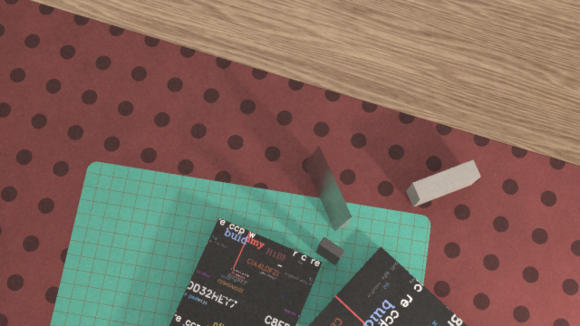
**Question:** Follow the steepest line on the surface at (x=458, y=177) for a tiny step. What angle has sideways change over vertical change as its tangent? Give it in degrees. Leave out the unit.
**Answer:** 90

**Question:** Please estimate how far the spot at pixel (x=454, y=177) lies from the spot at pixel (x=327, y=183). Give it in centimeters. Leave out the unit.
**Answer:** 15.0

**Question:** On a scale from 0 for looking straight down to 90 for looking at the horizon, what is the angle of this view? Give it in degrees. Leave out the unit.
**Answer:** 13

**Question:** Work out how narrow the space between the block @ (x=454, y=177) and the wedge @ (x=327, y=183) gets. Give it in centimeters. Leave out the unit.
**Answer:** 8.5

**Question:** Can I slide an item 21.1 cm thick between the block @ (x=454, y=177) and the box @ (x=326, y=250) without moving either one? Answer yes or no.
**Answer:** no

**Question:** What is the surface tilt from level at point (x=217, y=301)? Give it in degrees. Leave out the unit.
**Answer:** 0

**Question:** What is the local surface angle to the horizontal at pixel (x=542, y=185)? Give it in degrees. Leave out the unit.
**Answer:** 0

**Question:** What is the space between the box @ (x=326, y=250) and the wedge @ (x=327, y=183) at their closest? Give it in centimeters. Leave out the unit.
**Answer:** 2.5

